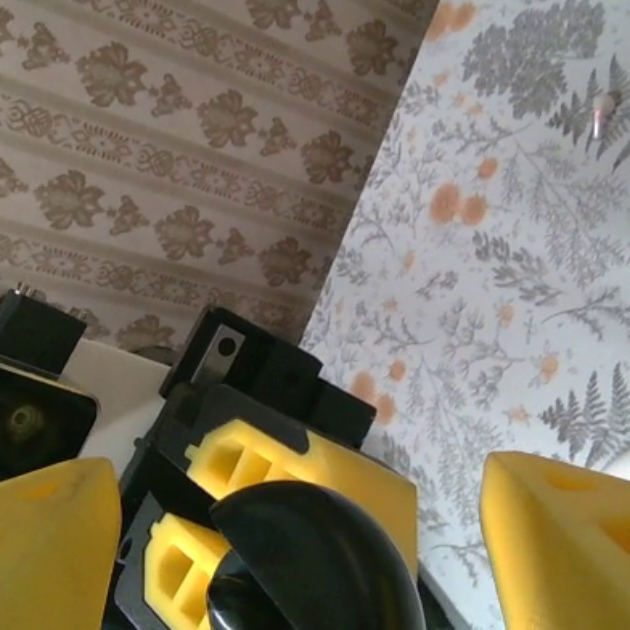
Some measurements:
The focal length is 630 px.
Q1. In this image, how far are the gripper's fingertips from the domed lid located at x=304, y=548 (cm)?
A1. Looks like 1.3 cm.

